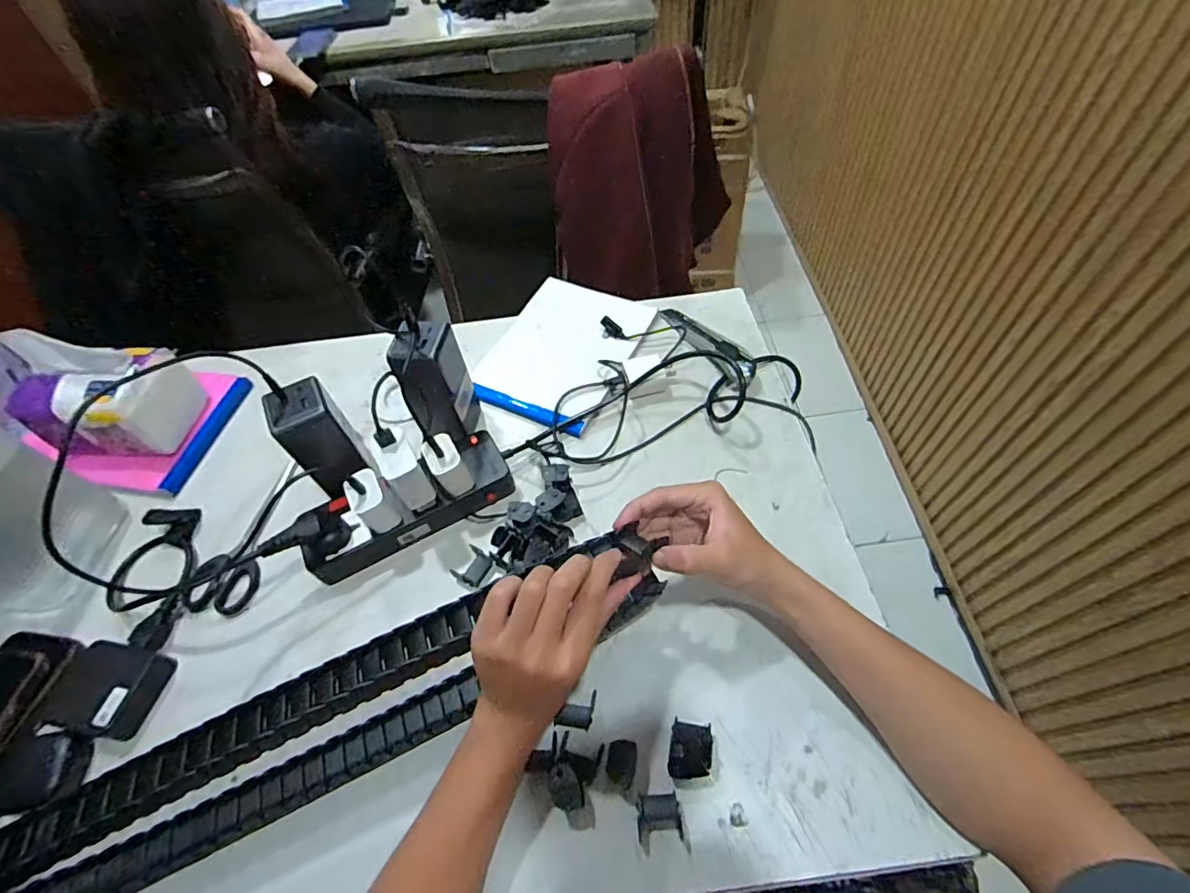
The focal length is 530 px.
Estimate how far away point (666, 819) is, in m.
0.347
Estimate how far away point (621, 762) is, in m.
0.376
